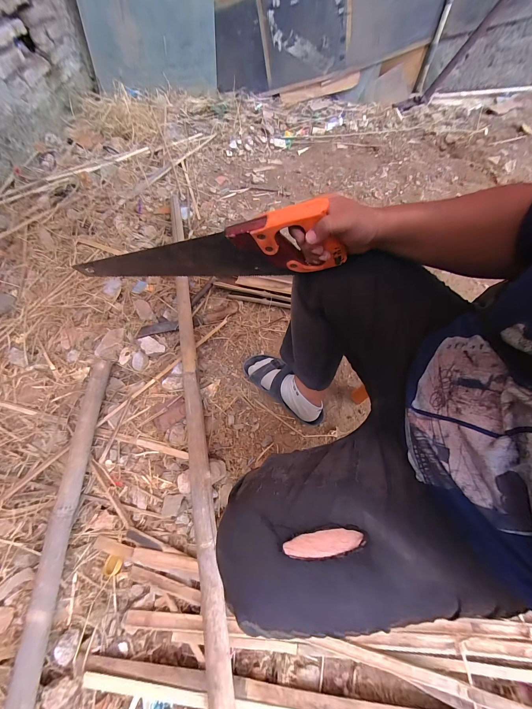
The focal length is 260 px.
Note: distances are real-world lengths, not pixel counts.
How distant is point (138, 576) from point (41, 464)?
14.05 inches

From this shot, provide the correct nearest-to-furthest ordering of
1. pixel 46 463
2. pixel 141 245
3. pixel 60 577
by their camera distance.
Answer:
pixel 60 577 < pixel 46 463 < pixel 141 245

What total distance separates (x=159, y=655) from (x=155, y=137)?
6.900 ft

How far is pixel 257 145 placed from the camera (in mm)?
1530

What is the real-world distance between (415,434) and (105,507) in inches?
27.22

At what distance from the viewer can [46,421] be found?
0.70 m

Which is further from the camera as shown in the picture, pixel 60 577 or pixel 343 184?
pixel 343 184

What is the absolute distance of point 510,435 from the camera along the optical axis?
0.22 metres

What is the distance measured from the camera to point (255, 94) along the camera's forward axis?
181.1 centimetres

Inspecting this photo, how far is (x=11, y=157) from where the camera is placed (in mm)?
1301

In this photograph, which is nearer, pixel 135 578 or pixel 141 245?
pixel 135 578

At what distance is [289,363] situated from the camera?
0.64 meters

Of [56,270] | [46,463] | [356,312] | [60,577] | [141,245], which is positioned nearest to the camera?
[356,312]

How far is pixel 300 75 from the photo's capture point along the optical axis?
189.9cm

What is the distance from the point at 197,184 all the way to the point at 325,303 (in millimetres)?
1226

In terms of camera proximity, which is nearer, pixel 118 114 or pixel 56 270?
pixel 56 270

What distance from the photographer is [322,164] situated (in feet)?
4.93

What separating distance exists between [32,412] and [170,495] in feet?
1.49

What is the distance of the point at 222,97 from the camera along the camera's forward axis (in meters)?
1.73

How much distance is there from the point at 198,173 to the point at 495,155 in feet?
5.89

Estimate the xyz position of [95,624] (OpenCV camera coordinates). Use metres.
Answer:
(-0.345, 0.545, 0.527)

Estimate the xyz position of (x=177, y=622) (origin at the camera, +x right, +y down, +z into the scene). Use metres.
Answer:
(-0.179, 0.539, 0.526)

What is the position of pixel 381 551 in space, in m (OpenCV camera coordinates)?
(0.113, 0.192, 0.254)
